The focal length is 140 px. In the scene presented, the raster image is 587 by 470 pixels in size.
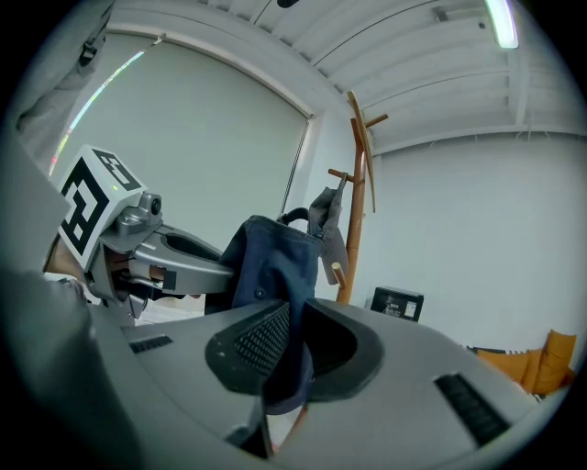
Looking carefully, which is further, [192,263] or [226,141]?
[226,141]

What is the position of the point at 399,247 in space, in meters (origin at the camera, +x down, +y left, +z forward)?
(0.168, -1.083, 1.250)

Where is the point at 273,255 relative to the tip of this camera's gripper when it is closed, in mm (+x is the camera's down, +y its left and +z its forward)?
(-33, 12, 8)

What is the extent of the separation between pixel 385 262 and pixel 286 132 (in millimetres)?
1645

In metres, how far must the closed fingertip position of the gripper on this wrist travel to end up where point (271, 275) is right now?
0.02

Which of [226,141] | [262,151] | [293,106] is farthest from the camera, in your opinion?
[293,106]

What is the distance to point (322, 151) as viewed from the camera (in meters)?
1.06

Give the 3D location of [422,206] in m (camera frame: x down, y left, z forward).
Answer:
(-0.265, -1.329, 1.147)

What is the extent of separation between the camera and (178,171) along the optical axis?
669 mm

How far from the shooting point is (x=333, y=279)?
320 mm

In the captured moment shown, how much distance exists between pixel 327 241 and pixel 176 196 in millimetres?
901

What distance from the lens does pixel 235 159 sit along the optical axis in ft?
2.89

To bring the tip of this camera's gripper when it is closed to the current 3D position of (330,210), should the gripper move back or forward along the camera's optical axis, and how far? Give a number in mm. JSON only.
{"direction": "forward", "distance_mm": 241}

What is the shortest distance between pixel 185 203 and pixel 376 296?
1.53 metres

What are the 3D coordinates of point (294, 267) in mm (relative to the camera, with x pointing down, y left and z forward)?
(30, 1, 113)

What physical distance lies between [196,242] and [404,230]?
168.3 centimetres

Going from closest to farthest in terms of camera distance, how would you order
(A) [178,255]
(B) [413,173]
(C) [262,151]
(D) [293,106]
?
(A) [178,255], (C) [262,151], (D) [293,106], (B) [413,173]

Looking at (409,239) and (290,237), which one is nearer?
(290,237)

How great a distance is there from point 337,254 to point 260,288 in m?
0.24

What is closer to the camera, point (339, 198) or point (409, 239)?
point (339, 198)

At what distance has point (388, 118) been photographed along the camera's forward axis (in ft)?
3.99

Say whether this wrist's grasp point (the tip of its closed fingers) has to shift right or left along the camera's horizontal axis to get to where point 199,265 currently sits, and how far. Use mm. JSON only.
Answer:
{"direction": "left", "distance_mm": 77}

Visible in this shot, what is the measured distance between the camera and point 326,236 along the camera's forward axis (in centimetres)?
32.1

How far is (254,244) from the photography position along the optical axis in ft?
0.38

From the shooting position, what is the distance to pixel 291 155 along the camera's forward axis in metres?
1.16

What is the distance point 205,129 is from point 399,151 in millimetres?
2161

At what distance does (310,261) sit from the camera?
0.12m
